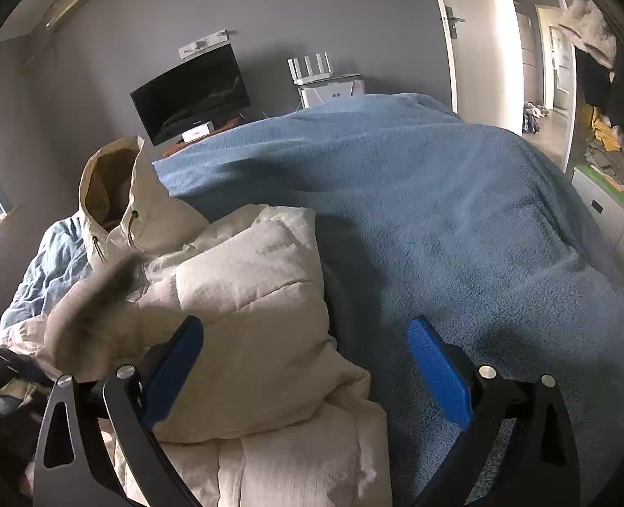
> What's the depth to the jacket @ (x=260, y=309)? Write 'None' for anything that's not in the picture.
20.7 cm
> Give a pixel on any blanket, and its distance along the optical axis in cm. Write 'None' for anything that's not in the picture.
(x=452, y=211), 25.8 cm
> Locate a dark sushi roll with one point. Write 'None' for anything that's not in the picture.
None
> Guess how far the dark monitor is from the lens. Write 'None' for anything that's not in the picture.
121.1 cm
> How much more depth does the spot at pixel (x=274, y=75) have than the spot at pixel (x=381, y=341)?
115.5 cm
